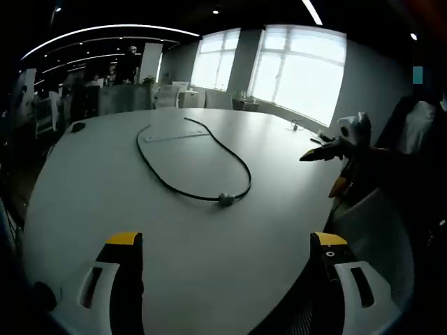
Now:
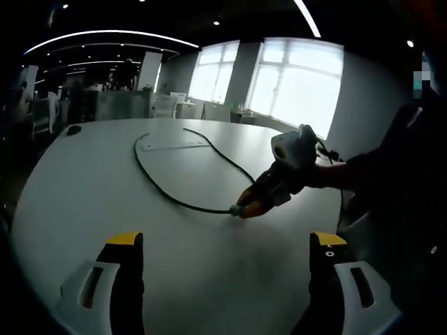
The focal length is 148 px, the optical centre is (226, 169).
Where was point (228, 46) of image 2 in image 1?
[228, 34]
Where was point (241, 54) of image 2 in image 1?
[242, 41]
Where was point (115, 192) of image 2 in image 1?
[120, 182]
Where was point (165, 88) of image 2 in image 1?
[167, 77]
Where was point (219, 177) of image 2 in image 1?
[216, 164]
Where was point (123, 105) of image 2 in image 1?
[126, 98]
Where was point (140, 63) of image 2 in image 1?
[141, 55]
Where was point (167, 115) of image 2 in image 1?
[169, 104]
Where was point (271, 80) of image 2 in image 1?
[273, 67]
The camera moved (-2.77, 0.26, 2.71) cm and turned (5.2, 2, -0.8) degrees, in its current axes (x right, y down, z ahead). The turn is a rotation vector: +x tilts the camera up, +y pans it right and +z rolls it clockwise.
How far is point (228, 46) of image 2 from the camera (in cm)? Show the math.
Same point in image 1: (228, 34)
Lens distortion: too large to triangulate
Depth ≈ 299.5 cm
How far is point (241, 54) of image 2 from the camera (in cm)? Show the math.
Same point in image 1: (242, 41)
Lens distortion: too large to triangulate
Depth ≈ 274.6 cm
